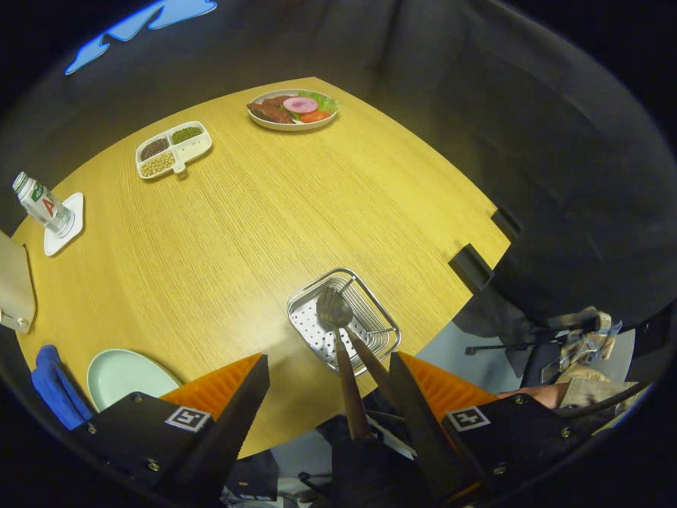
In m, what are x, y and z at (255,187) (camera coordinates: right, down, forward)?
(-0.133, -0.123, 0.364)

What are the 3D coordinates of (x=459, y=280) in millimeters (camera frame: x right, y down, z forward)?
(186, 45, 340)

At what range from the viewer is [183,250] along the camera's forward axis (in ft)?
0.970

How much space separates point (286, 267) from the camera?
30.9 centimetres

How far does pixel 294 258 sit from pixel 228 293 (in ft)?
0.330

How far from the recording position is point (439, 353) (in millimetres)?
1107

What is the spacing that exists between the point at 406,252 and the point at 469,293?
12.7 cm

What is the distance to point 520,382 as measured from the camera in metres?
1.025

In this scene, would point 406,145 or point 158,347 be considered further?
point 406,145

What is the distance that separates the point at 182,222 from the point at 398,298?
0.339 meters

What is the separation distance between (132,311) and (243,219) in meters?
0.230

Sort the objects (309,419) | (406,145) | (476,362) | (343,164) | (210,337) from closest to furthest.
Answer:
(309,419) < (210,337) < (343,164) < (406,145) < (476,362)

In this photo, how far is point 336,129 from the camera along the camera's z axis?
473mm

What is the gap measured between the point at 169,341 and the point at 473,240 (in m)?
0.498

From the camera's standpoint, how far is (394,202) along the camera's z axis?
0.386 m

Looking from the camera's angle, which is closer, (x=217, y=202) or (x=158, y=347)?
(x=158, y=347)

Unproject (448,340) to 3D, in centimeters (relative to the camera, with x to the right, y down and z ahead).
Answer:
(59.6, 53.0, 114.9)

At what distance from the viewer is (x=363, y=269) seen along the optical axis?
0.322 m

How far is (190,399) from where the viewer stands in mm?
71

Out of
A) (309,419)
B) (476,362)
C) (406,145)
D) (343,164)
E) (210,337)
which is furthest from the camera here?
(476,362)

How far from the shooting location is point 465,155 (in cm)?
52.9

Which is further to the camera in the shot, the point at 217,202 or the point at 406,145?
the point at 406,145

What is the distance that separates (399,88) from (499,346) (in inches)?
59.41
